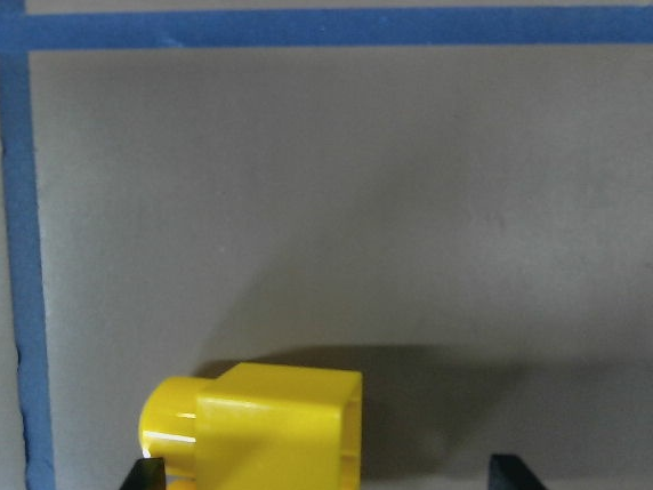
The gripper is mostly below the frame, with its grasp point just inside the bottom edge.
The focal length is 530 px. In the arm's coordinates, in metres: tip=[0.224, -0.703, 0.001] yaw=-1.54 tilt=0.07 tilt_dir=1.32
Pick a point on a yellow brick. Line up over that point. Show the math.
Yellow brick: at (265, 458)
Going straight down, the gripper lands at: (331, 466)
Error right in the image ≈ -0.017 m
Error up in the image ≈ 0.016 m
Image right, in the arm's axes = (cos(yaw), sin(yaw)) = (cos(-1.54), sin(-1.54)) = (0.031, -1.000)
Image up, in the arm's axes = (-sin(yaw), cos(yaw)) = (1.000, 0.031)
Move = error right × image right + error up × image up = -0.017 × (0.031, -1.000) + 0.016 × (1.000, 0.031) = (0.015, 0.017) m
Goal = tip + move = (0.224, -0.703) + (0.015, 0.017) = (0.239, -0.686) m
Distance to move = √(0.015² + 0.017²) = 0.023 m
Already lined up (within 0.02 m)? 0.023 ≥ 0.02, so no
